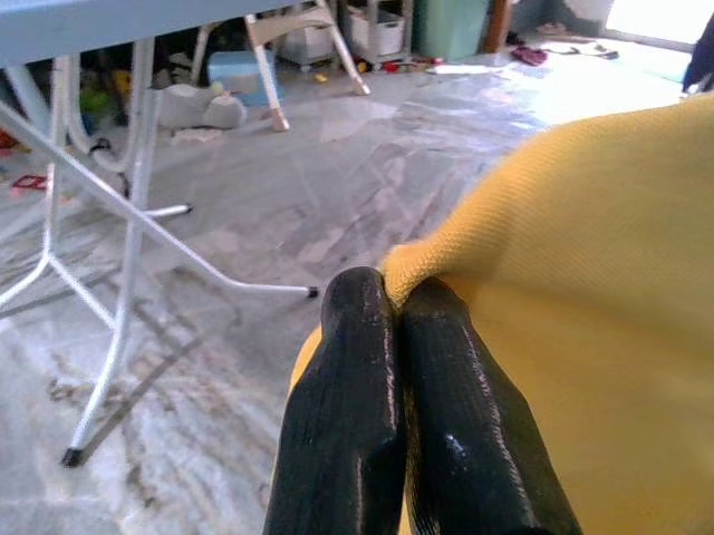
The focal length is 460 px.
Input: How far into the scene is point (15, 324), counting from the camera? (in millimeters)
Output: About 1026 millimeters.
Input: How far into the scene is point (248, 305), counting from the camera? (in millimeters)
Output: About 1096 millimeters.
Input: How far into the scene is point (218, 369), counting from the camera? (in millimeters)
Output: About 960 millimeters.
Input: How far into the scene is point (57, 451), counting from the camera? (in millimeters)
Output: About 818 millimeters.
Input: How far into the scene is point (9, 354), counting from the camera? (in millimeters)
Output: About 964 millimeters.
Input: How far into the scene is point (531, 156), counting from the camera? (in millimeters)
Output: About 85 millimeters.
